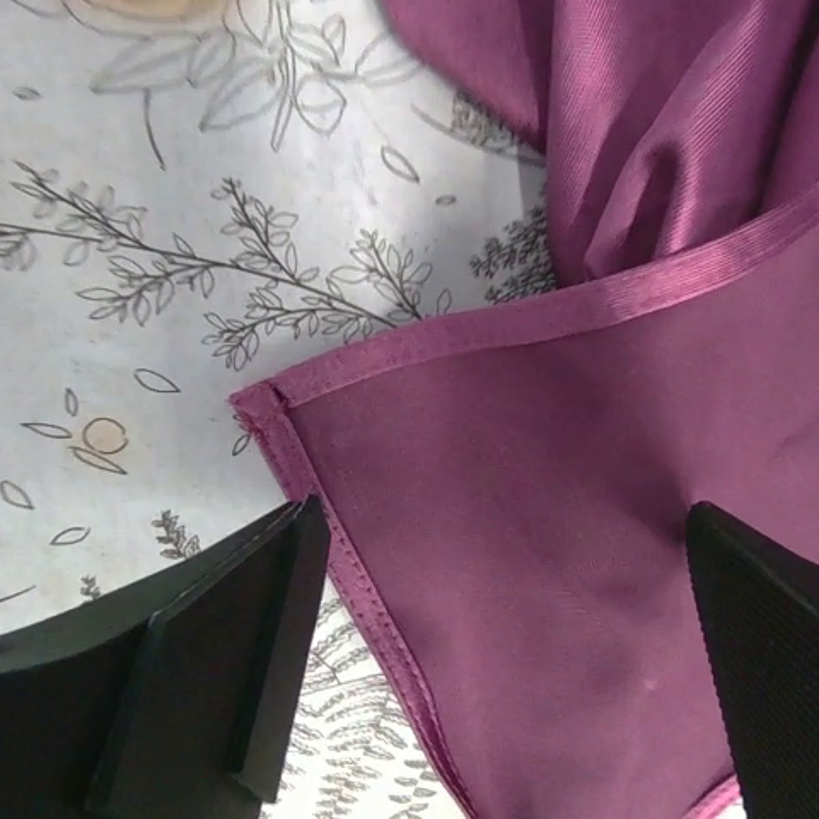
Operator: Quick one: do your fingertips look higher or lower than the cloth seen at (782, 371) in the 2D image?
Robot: lower
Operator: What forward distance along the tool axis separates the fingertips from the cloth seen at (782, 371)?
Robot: 1.0 inches
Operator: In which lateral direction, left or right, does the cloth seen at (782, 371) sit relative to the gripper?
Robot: right
